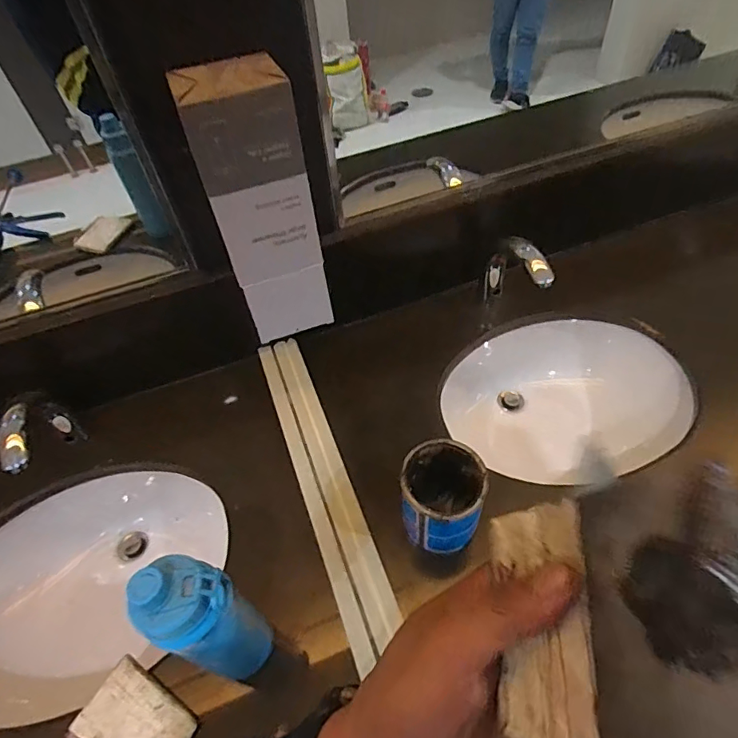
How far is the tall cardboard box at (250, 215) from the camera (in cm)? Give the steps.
Edge pixels: (220, 60), (312, 329)
True size ≈ 38.5 cm
Size in pixels = sqrt((312 - 220)^2 + (329 - 60)^2) = 284 px
Focal length ≈ 500 px
Depth = focal length * true size / size in pixels = 500 * 38.5 / 284 = 67.8 cm
